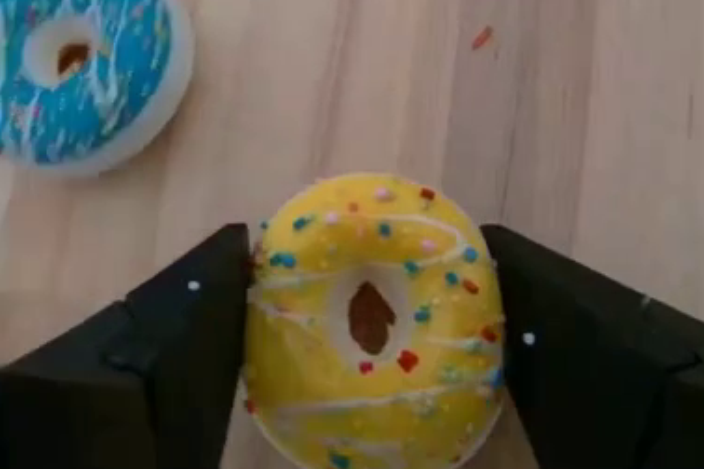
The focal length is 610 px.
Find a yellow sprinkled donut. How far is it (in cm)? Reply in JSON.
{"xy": [373, 324], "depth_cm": 9.3}
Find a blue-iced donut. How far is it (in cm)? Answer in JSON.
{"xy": [69, 54], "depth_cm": 11.5}
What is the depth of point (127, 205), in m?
0.12
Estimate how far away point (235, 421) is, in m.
0.11
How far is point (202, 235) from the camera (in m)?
0.12
